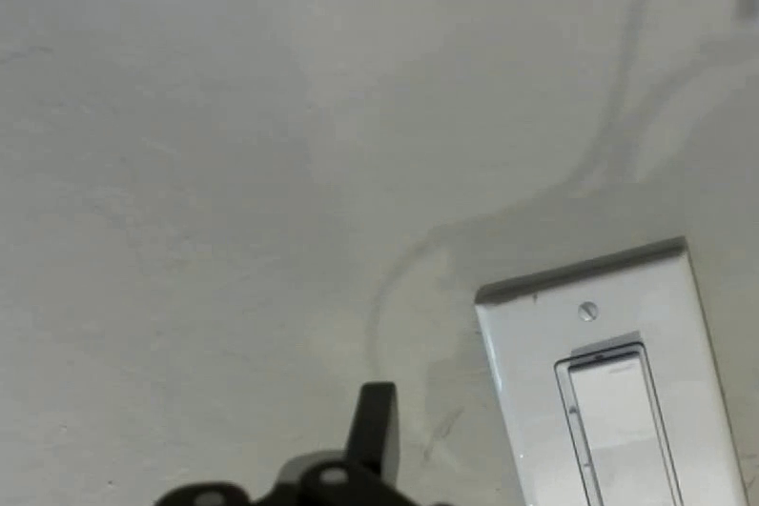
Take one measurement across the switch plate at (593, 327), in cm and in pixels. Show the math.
Physical span ≈ 7.9 cm
Edges: (511, 446), (721, 395)
Apparent span = sqrt((721 - 511)^2 + (446 - 395)^2) = 216 px
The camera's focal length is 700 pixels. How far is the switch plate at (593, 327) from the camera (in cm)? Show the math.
Distance = focal length * physical span / apparent span = 700 * 7.9 / 216 = 25.6 cm
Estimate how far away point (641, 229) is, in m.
0.26
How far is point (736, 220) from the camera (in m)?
0.25
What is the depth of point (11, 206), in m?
0.28
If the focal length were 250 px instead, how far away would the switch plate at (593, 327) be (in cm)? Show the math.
Distance = focal length * physical span / apparent span = 250 * 7.9 / 216 = 9.1 cm
